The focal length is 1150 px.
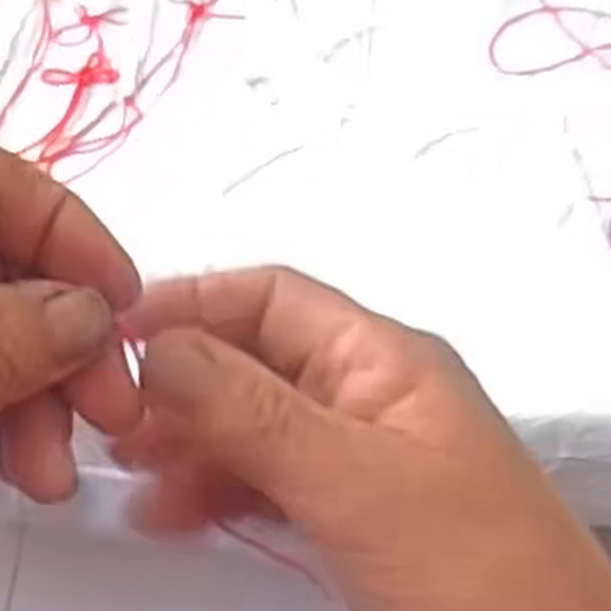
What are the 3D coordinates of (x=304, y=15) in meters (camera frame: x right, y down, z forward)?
(-0.001, -0.184, 0.736)

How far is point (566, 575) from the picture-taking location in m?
0.237

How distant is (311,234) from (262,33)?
17.1 cm

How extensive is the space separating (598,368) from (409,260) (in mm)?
111

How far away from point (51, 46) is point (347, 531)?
533 mm

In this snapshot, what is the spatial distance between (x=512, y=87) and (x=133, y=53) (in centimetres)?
23.2

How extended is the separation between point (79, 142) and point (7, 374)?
1.489 ft

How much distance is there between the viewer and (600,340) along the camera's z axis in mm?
599

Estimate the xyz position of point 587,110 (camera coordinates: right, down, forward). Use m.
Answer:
(0.167, -0.116, 0.703)

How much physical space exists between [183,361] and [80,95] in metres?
0.466

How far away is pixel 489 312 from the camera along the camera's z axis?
60.2 cm

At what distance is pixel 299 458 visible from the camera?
0.239 m

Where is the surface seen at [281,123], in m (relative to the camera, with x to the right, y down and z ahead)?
(-0.014, -0.107, 0.676)

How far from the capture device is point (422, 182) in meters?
0.655

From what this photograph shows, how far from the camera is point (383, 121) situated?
68.3 centimetres

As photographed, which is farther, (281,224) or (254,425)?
(281,224)

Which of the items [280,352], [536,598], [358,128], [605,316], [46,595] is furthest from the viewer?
[46,595]

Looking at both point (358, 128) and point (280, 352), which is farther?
point (358, 128)

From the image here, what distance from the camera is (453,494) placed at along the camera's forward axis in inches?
9.43

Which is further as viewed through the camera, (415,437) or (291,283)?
(291,283)

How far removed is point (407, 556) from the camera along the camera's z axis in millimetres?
237

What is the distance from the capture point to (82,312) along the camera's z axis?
234 millimetres

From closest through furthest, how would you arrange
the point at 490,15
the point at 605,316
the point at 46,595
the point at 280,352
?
the point at 280,352 → the point at 605,316 → the point at 490,15 → the point at 46,595
